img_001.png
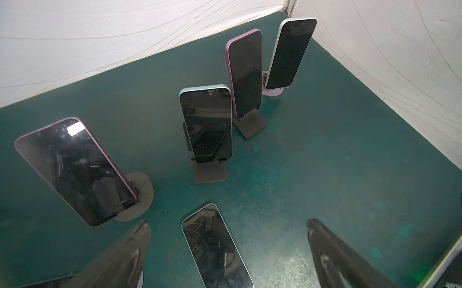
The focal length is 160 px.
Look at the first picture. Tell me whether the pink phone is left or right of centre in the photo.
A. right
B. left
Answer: B
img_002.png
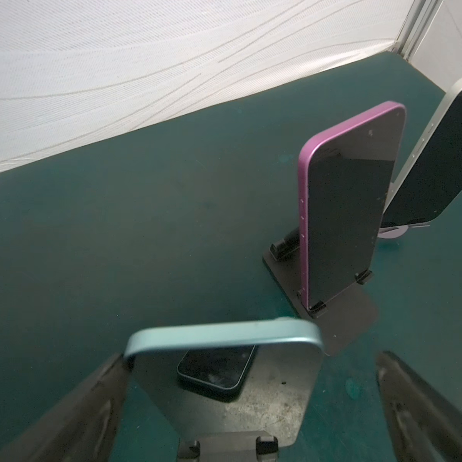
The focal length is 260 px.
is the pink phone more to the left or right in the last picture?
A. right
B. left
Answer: A
